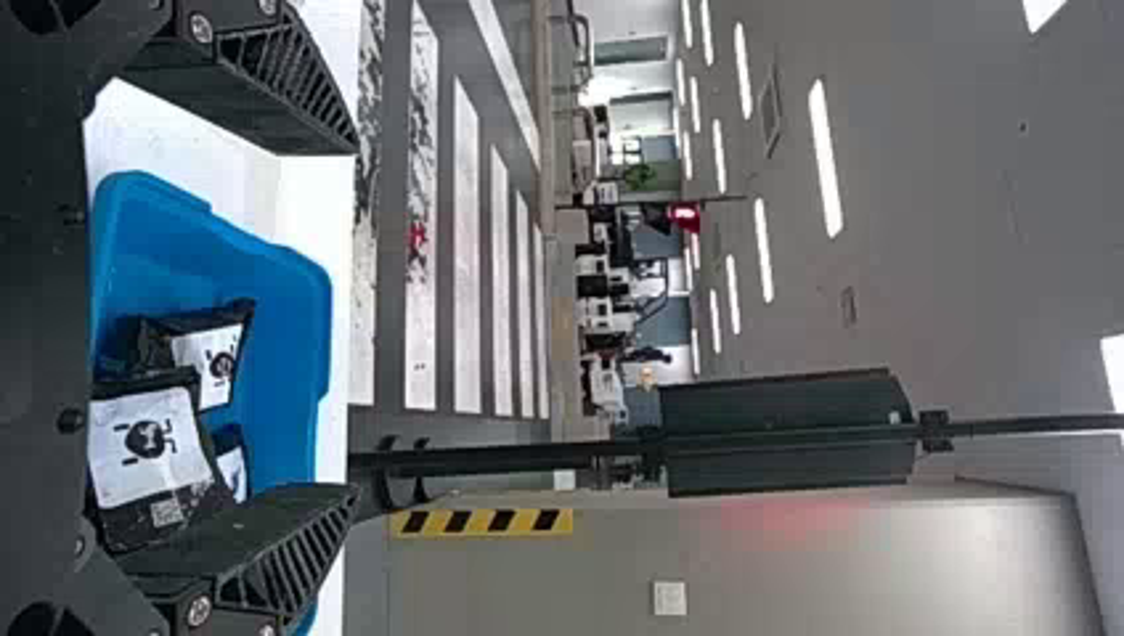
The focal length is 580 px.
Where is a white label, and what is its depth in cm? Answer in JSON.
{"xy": [147, 449], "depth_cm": 35.7}
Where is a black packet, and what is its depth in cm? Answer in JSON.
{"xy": [157, 486], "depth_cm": 35.9}
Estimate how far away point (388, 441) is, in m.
2.527
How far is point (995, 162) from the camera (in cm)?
248.4
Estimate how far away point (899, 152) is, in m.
3.334
